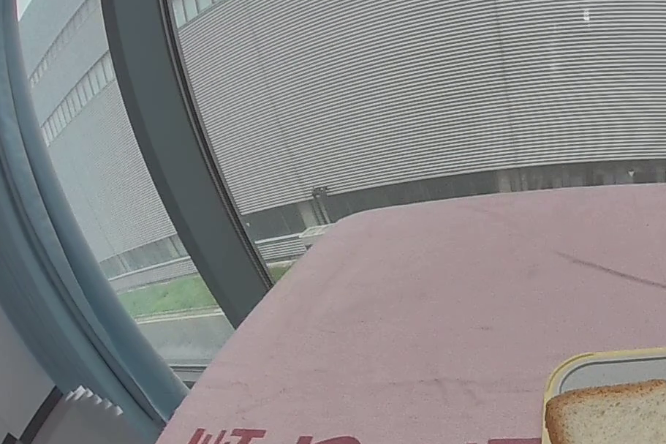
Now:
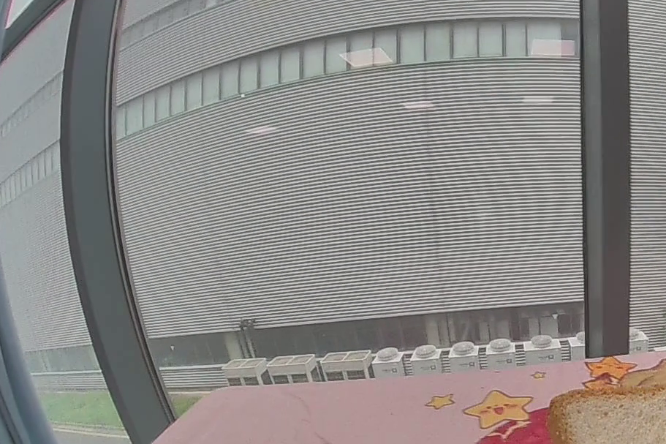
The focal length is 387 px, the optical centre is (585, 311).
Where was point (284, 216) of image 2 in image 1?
[338, 85]
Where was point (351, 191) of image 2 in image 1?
[408, 48]
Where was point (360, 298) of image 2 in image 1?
[425, 166]
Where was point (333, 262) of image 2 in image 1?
[394, 128]
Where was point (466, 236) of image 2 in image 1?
[540, 90]
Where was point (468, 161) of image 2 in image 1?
[541, 4]
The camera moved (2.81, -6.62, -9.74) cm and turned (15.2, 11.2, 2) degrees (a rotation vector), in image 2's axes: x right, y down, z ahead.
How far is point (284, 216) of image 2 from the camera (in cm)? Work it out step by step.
Same point in image 1: (338, 85)
Lens distortion: too large to triangulate
Depth ≈ 77.8 cm
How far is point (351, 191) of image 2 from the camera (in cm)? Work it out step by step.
Same point in image 1: (408, 48)
Lens distortion: too large to triangulate
Depth ≈ 79.7 cm
